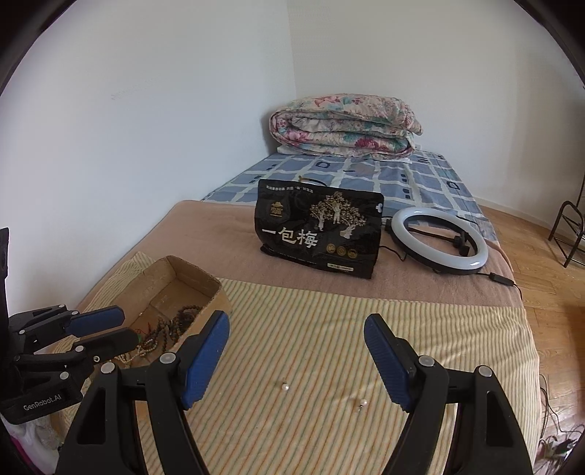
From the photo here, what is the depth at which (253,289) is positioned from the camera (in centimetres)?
38.5

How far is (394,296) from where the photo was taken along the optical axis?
1.144ft

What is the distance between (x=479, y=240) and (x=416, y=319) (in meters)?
0.30

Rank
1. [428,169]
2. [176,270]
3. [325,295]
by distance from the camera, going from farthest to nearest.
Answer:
1. [428,169]
2. [176,270]
3. [325,295]

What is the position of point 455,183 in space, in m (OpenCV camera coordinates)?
(0.711, -0.312, 0.769)

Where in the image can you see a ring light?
(439,240)

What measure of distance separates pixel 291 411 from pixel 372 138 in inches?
42.68

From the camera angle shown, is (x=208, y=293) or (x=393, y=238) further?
(x=393, y=238)

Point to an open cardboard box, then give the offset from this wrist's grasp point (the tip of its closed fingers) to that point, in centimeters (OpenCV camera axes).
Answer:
[190,278], offset (-19.1, 0.8, 25.1)

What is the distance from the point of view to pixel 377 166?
894mm

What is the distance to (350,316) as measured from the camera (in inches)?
12.80

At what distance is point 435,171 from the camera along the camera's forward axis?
0.87 m

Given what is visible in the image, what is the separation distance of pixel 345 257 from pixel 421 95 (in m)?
1.38

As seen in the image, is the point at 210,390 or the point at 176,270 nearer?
the point at 210,390

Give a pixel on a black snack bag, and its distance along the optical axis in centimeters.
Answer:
(318, 233), 39.3 centimeters

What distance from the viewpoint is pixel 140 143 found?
47.7 cm

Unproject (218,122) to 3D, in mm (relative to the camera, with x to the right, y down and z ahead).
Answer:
(-300, -524, 749)

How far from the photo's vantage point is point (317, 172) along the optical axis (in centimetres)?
84.6

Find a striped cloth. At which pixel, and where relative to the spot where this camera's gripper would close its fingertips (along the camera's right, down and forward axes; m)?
(329, 314), offset (0.053, 0.056, 0.203)

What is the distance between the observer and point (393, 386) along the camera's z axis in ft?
0.23

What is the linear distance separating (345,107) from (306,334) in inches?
38.10
